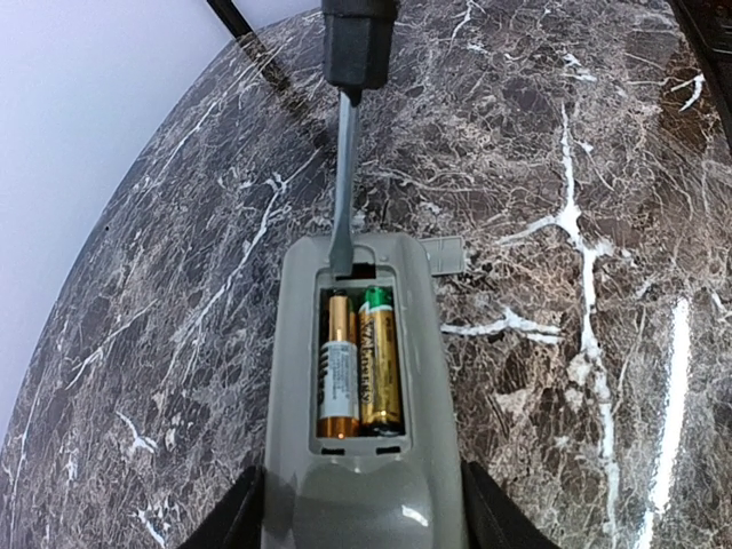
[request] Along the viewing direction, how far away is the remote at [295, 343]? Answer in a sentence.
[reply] Its depth is about 10.5 centimeters.
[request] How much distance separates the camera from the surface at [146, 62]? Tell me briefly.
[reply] Around 54.4 centimeters.
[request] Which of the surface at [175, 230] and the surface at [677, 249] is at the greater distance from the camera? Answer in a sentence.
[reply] I'd go with the surface at [175, 230].
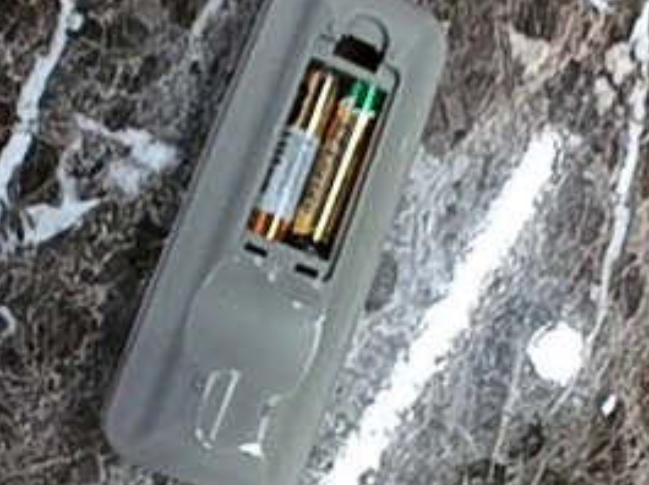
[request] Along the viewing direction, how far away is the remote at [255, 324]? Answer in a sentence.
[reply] Its depth is about 18.8 centimeters.
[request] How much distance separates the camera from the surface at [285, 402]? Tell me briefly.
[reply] Around 18.9 centimeters.
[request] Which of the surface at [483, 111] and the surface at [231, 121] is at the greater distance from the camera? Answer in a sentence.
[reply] I'd go with the surface at [483, 111].
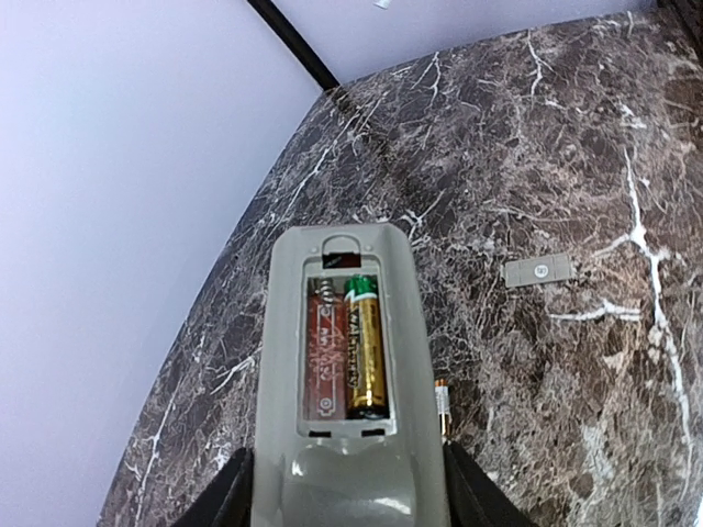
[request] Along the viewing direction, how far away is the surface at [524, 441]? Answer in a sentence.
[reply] Its depth is about 21.2 centimeters.
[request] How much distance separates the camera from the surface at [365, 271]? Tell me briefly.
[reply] Around 11.6 centimeters.
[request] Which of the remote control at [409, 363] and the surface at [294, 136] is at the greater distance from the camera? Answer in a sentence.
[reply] I'd go with the surface at [294, 136].
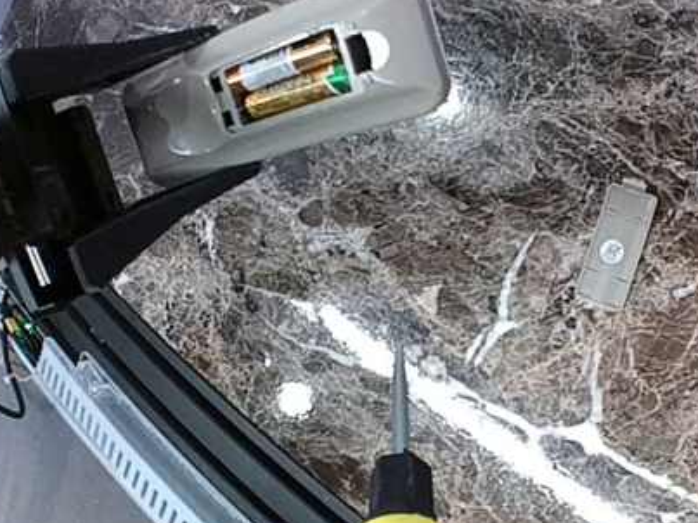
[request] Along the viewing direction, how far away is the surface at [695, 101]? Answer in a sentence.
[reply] Its depth is about 23.5 centimeters.
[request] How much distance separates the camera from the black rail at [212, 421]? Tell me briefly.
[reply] Around 36.7 centimeters.
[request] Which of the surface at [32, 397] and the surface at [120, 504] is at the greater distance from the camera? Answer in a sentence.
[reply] I'd go with the surface at [32, 397].
